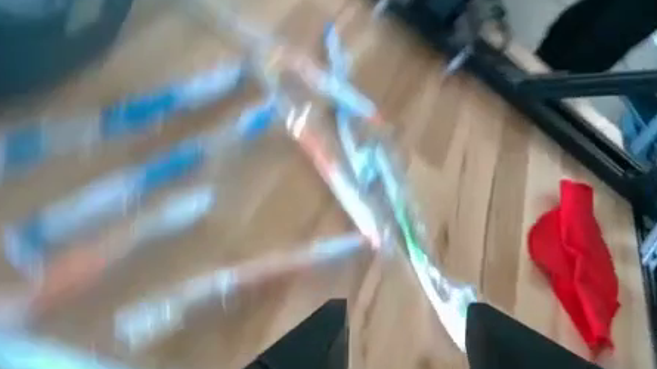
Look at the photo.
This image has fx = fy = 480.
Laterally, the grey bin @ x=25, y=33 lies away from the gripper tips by 16.6 cm left.
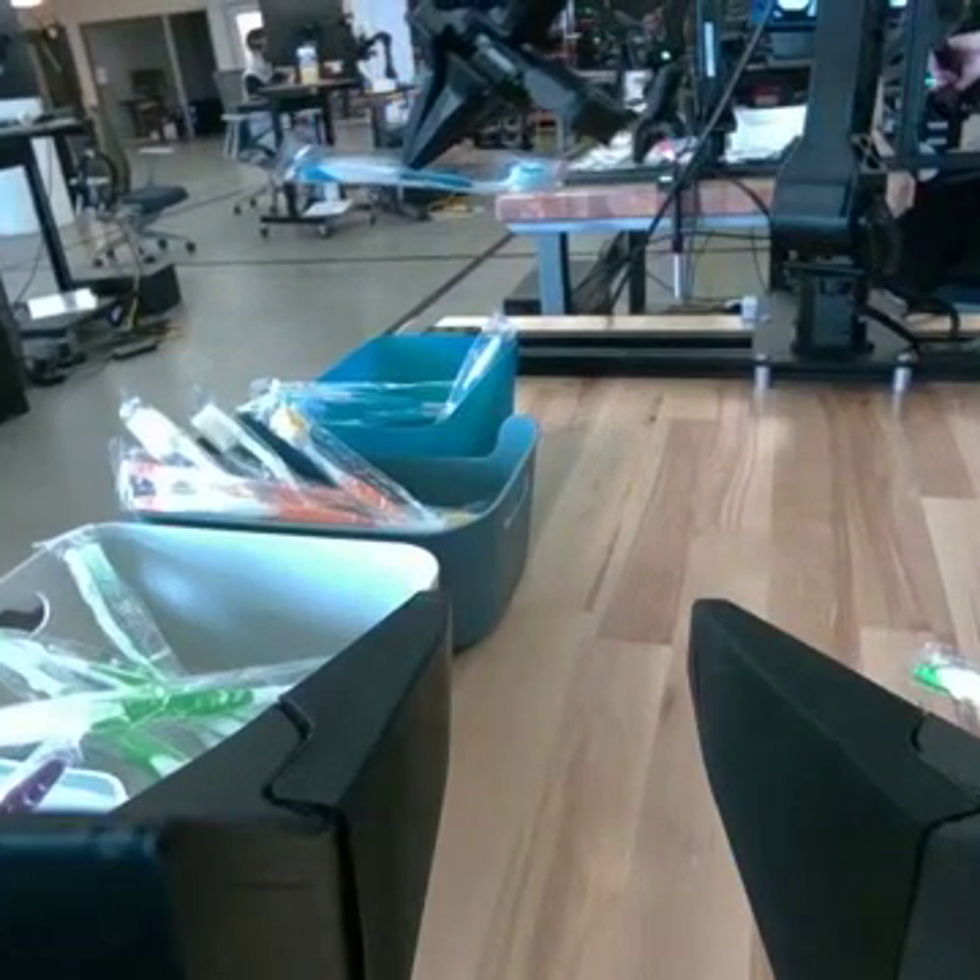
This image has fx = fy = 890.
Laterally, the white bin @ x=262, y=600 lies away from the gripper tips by 12.1 cm left.
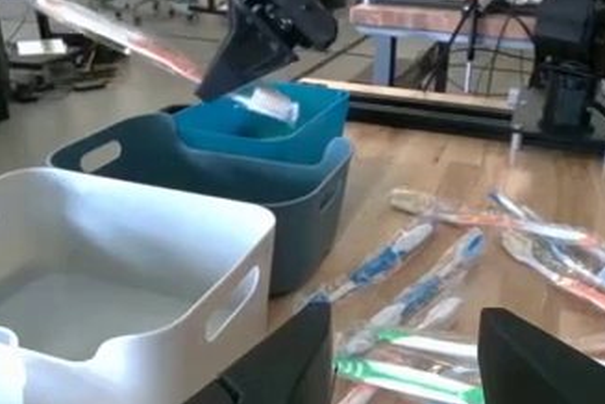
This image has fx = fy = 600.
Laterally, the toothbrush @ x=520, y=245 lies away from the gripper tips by 12.7 cm right.
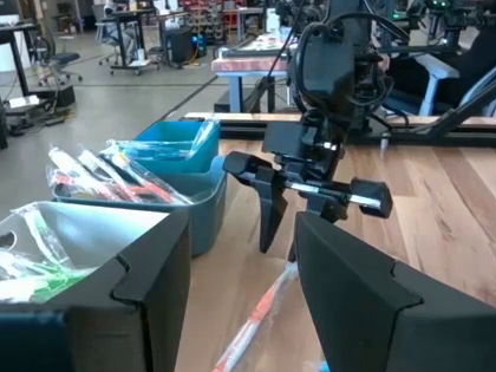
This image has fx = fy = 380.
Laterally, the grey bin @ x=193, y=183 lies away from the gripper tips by 3.5 cm left.
